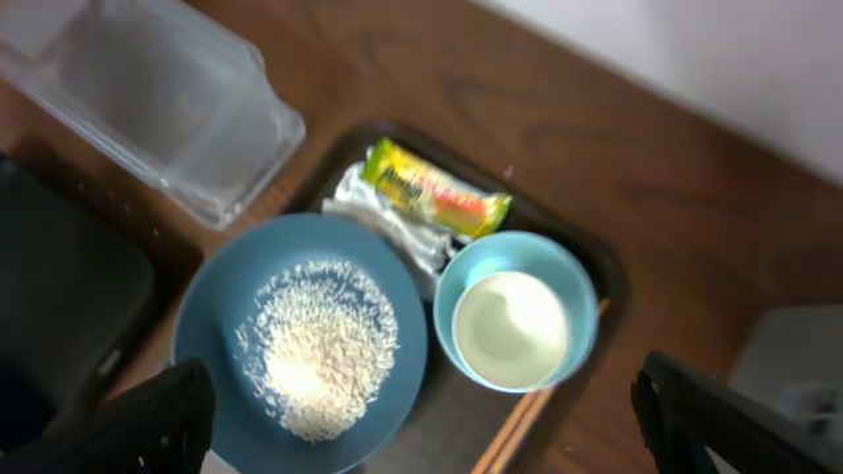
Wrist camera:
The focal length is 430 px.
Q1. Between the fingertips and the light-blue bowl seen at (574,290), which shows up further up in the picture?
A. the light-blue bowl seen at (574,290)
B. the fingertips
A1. A

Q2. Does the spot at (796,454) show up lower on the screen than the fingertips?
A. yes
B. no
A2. A

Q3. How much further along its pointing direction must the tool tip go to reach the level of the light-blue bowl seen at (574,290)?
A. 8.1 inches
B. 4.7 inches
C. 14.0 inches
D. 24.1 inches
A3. A

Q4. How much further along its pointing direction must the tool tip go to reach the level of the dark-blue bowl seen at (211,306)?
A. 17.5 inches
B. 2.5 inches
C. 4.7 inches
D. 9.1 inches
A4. D

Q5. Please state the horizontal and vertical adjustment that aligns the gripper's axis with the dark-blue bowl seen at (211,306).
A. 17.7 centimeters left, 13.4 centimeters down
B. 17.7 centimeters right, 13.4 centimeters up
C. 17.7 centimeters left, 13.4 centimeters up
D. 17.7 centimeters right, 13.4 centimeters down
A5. A

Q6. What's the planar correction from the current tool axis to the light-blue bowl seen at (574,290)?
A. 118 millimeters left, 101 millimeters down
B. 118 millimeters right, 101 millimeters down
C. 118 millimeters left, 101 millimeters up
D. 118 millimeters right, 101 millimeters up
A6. B

